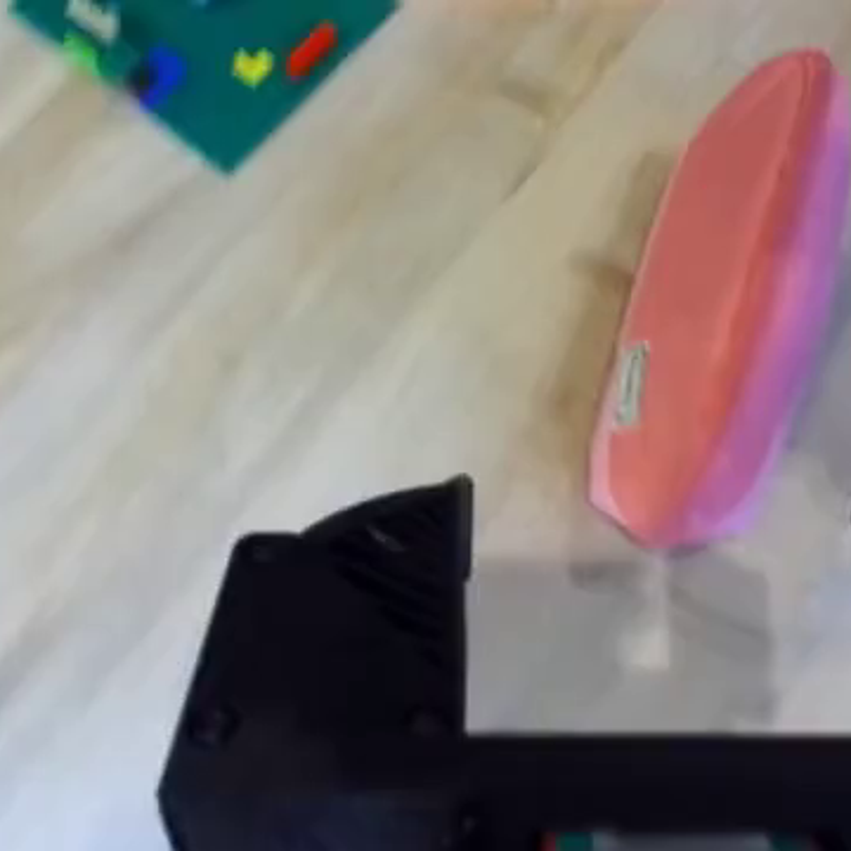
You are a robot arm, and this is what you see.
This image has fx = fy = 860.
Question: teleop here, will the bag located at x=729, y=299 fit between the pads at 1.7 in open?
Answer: nope

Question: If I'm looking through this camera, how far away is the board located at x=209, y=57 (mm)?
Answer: around 445 mm

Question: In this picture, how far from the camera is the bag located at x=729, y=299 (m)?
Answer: around 0.32 m

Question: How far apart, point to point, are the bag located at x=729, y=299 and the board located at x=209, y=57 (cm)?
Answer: around 30 cm

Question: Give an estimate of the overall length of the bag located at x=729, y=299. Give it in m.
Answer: around 0.23 m

